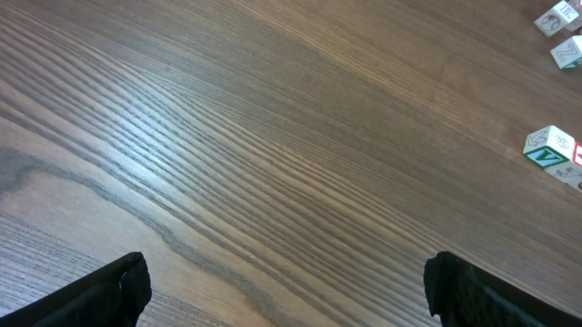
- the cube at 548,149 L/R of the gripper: right
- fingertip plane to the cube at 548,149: 9in
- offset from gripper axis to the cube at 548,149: 11in right / 2in down
